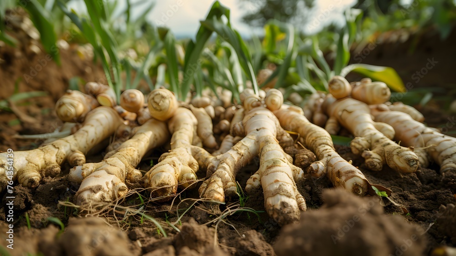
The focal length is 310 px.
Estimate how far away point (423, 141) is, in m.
0.35
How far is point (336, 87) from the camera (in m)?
0.41
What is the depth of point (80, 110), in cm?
39.5
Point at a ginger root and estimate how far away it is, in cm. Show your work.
Position in the image: (267, 171)
Endpoints: (244, 99), (279, 224)
Size in pixels = sqrt((279 - 244)**2 + (224 - 99)**2) = 130 px
Physical size ~ 12.0 cm
Distance = focal length * physical size / size in pixels = 310 * 12.0 / 130 = 28.6 cm
